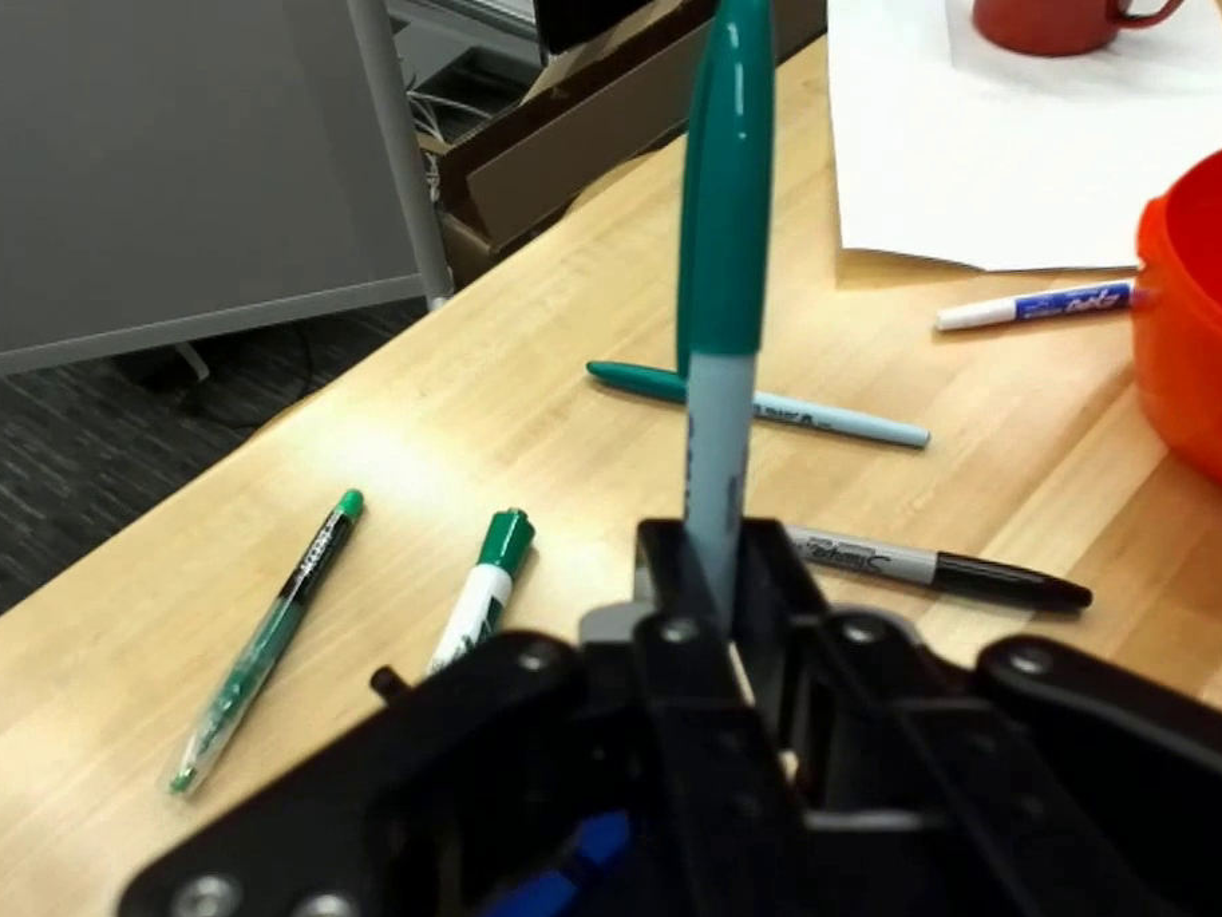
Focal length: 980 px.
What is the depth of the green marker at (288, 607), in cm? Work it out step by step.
Physical size: about 13.1 cm
Endpoints: (177, 793), (358, 491)
Size in pixels = sqrt((358 - 177)^2 + (793 - 491)^2) = 352 px
Depth = focal length * physical size / size in pixels = 980 * 13.1 / 352 = 36.5 cm
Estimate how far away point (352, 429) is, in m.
0.438
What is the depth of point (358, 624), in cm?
37.7
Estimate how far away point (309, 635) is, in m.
0.377
